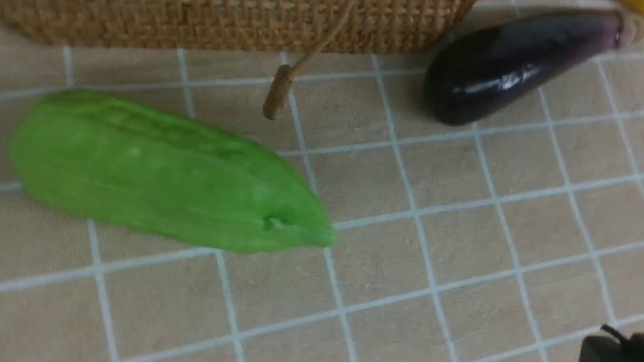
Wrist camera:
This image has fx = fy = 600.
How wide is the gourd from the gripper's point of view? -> Around 4.8cm, I'd say.
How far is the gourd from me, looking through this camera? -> The camera is 22.7cm from the gourd.
